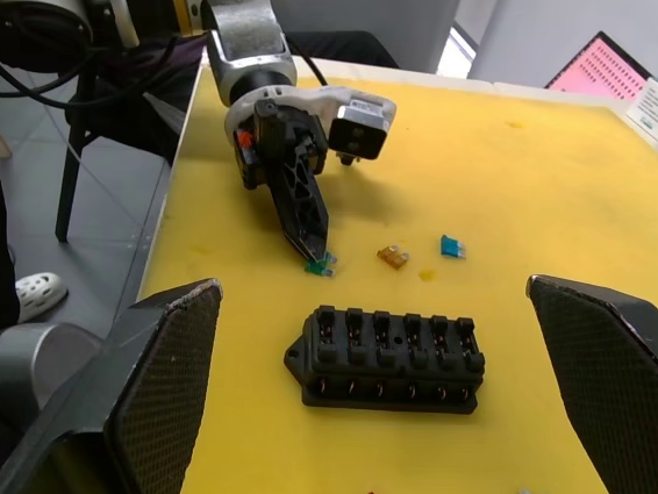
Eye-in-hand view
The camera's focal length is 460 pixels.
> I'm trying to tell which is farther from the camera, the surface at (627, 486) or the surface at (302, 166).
surface at (302, 166)
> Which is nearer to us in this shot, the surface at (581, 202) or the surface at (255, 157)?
surface at (255, 157)
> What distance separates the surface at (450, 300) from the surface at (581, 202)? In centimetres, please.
20.4
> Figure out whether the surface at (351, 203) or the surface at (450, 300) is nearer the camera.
surface at (450, 300)
